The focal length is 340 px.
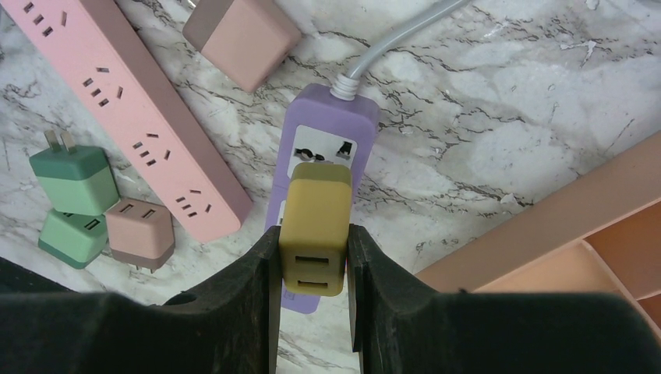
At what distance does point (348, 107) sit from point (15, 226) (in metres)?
0.34

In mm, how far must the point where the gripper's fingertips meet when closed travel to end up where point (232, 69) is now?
96

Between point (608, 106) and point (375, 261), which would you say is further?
point (608, 106)

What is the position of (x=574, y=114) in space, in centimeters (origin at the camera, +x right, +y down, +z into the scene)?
(13.1, -4.1, 18.1)

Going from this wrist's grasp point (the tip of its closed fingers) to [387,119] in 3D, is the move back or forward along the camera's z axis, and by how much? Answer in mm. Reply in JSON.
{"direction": "forward", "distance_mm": 51}

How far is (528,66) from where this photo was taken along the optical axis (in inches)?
6.82

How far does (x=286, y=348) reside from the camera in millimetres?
328

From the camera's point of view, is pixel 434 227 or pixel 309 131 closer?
pixel 309 131

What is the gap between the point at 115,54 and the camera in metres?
0.18

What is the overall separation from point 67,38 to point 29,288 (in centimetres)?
31.5

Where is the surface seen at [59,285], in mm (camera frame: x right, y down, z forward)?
(-282, 99, 344)

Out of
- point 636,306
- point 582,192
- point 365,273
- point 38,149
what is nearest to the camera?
point 365,273

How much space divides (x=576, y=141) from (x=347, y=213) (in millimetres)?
147

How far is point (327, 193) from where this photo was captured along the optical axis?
5.39 inches

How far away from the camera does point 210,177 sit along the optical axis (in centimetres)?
21.1

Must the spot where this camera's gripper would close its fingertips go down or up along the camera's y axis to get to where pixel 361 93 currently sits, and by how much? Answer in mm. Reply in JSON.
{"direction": "up", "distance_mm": 74}

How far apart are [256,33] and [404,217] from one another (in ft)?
0.48

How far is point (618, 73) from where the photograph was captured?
168 mm

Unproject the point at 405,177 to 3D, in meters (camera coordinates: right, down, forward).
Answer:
(0.046, -0.008, 0.216)

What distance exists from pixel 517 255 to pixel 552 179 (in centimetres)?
5.2

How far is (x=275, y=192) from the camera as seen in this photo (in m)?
0.20

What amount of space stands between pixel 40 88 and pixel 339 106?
0.21m

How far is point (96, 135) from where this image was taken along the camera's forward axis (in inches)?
9.51

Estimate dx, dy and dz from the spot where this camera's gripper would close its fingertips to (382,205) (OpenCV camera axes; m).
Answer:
(0.040, -0.007, 0.081)

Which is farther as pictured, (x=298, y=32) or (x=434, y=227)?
(x=434, y=227)

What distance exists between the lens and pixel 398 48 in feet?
0.59

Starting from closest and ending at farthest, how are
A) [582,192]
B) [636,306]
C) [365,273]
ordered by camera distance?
[365,273] < [636,306] < [582,192]
